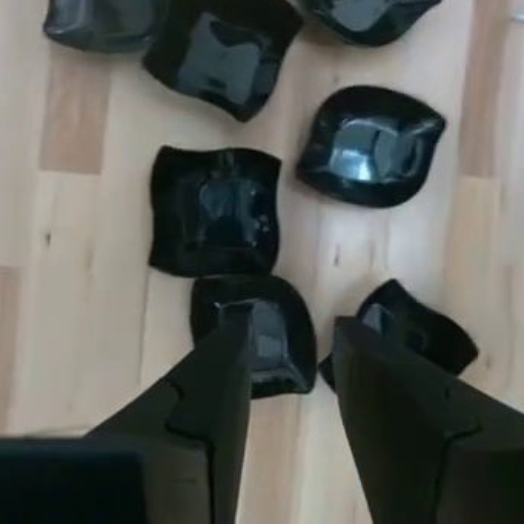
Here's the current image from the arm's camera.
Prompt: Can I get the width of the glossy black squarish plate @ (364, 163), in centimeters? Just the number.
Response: 9.0

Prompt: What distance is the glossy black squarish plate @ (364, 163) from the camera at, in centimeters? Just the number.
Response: 35.5

